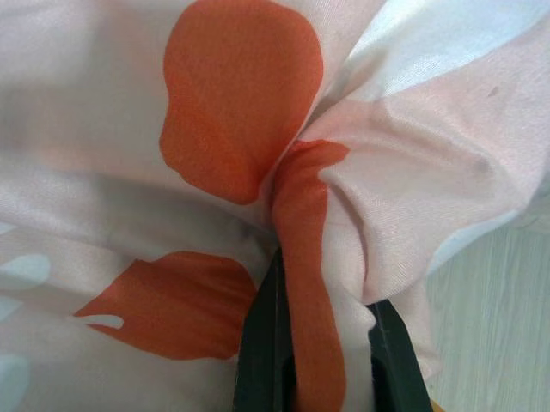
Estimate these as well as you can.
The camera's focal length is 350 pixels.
Looking through the camera, pixel (434,84) is about 3 in away.
The estimated distance from pixel (204,269) to pixel (26,146) is 2 in.
The z-distance from the camera to pixel (426,61) is 3 in.
Pixel (433,39) has a depth from the camera of 3 in.
